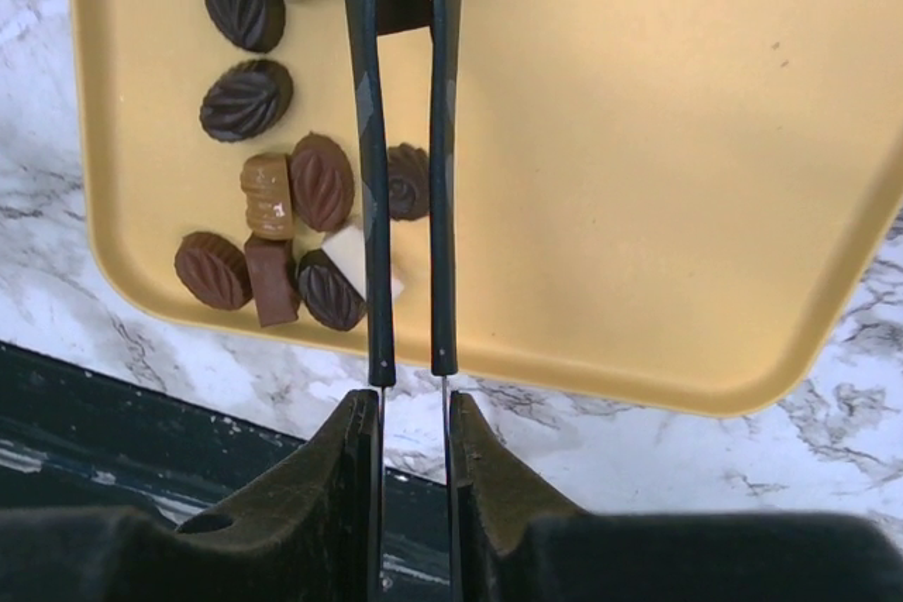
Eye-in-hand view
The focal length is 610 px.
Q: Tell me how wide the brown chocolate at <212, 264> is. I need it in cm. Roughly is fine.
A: Maybe 3 cm.
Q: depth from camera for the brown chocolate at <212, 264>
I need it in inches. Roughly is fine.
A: 10 in or so.
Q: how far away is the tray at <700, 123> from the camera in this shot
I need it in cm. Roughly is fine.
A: Somewhere near 23 cm.
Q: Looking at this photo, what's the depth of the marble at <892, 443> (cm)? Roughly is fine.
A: Approximately 30 cm.
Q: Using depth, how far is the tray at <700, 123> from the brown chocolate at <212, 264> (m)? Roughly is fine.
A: ~0.20 m
